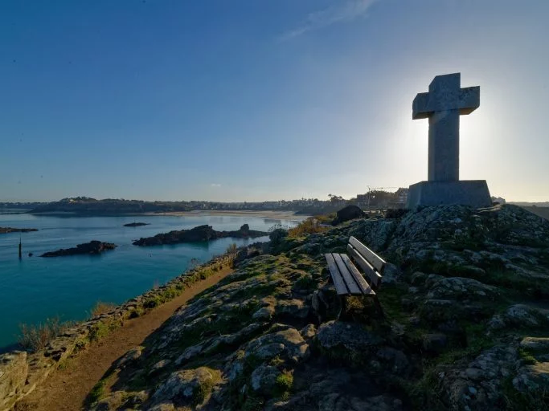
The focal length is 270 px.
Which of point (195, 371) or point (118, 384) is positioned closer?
point (195, 371)

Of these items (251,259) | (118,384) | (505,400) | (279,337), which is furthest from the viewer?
(251,259)

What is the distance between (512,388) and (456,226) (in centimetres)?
561

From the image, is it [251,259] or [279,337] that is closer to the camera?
[279,337]

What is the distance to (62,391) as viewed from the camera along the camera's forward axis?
19.6 feet

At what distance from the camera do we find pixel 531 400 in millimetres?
2174

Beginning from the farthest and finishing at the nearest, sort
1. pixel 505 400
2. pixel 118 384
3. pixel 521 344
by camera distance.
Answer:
pixel 118 384 > pixel 521 344 > pixel 505 400

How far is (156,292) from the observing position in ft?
39.5

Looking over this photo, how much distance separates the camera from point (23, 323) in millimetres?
16350

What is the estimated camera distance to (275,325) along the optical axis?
199 inches

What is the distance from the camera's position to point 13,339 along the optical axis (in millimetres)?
14386

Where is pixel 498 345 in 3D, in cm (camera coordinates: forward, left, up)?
(298, -256, -160)

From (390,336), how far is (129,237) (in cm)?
6265

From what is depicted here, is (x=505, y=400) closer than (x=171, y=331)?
Yes

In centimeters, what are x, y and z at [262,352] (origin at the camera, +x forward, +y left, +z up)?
(407, 18, -224)

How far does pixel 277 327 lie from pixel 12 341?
1694cm

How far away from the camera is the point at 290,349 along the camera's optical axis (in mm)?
4021

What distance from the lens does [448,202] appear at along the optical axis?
8.82 m

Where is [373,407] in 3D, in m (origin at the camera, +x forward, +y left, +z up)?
(2.81, -1.05, -2.15)

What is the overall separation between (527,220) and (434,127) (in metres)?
3.90

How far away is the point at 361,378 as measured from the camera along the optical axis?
3.28m

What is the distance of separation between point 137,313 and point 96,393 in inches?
181

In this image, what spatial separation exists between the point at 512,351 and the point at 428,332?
3.73 feet
